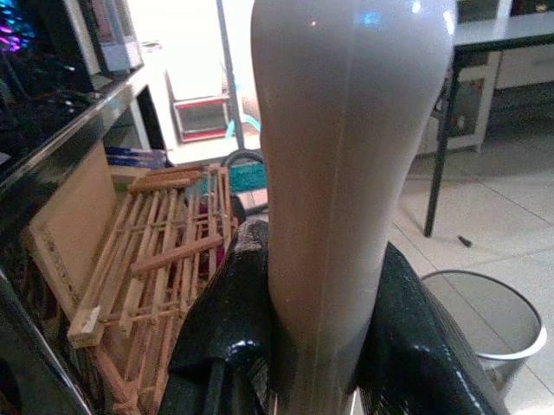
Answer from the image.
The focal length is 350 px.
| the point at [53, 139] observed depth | 0.608 metres |
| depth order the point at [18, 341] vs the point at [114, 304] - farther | The point at [114, 304] |
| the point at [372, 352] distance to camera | 0.064 metres |
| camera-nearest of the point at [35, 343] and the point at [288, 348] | The point at [288, 348] |
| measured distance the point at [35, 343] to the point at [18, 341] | 0.023 metres |
